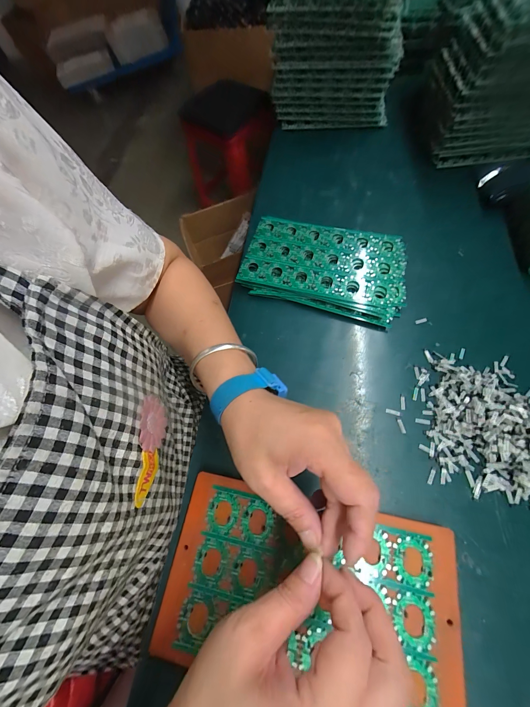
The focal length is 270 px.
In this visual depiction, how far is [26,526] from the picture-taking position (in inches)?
4.63

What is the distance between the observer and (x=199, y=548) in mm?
248

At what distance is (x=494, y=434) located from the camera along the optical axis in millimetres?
274

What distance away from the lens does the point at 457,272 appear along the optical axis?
38.0cm

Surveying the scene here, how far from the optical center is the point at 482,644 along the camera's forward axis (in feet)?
0.71

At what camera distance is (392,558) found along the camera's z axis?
233mm

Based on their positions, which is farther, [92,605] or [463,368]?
[463,368]

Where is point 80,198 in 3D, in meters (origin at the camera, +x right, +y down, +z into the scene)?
(-0.129, -0.108, 0.189)

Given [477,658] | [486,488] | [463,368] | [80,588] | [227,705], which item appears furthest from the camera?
[463,368]

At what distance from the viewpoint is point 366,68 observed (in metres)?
0.47

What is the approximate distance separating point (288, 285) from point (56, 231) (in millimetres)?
256

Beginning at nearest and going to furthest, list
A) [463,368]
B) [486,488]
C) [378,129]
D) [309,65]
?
[486,488], [463,368], [309,65], [378,129]

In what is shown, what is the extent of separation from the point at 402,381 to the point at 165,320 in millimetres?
271

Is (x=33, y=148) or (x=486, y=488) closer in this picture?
(x=33, y=148)

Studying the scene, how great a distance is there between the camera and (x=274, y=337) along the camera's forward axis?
1.155ft

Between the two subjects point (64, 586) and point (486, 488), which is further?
point (486, 488)

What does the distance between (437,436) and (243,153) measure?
4.567 ft

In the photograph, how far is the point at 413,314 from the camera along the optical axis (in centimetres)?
35.0

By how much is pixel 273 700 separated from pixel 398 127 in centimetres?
75.6

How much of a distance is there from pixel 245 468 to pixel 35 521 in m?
0.11

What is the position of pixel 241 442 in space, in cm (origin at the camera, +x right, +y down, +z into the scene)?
(-1.7, 6.2, 19.0)

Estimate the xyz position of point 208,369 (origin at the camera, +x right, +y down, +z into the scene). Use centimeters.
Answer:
(-4.8, 1.4, 23.2)

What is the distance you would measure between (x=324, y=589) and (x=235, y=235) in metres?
1.20
